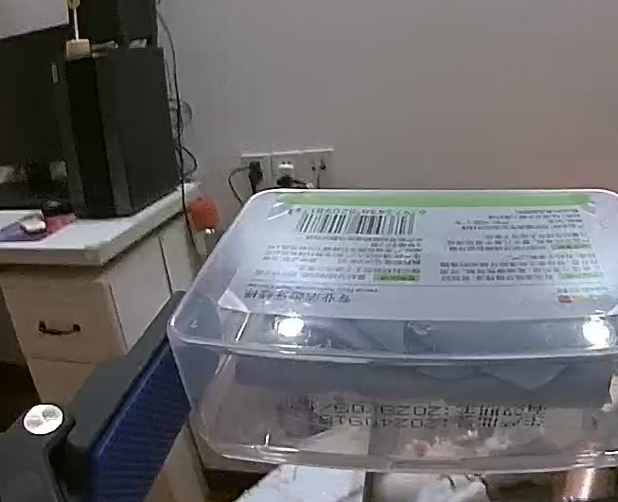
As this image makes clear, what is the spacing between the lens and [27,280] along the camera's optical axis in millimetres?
1129

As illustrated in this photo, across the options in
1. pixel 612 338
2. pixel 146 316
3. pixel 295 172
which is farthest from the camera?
pixel 295 172

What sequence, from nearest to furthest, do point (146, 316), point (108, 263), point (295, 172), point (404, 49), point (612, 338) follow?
point (612, 338) < point (108, 263) < point (146, 316) < point (404, 49) < point (295, 172)

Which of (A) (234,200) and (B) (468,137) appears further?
(A) (234,200)

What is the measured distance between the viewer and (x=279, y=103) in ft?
4.780

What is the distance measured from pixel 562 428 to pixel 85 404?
7.6cm

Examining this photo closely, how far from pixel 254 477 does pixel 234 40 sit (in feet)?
3.642

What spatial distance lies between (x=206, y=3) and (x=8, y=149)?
2.296 feet

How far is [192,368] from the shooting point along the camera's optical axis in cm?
9.6

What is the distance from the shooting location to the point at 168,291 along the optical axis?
1.347 m

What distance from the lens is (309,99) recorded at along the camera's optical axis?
1437 millimetres

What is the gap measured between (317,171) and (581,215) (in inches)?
54.90

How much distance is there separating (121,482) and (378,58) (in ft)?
4.571

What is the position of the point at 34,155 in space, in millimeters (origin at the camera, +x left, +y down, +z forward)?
(764, -222, 1468)

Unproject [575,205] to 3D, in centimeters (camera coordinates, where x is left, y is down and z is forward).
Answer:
(-5.4, -0.8, 11.0)

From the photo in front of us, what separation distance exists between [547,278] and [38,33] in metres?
1.595

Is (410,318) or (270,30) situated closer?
(410,318)

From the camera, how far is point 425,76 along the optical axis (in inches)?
53.45

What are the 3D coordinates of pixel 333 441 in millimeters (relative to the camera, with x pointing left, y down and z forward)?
(-3, 33, 97)

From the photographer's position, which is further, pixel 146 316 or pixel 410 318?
pixel 146 316

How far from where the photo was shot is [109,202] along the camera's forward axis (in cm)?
127.2

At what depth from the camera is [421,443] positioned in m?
0.094

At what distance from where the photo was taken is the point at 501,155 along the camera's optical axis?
4.542 feet
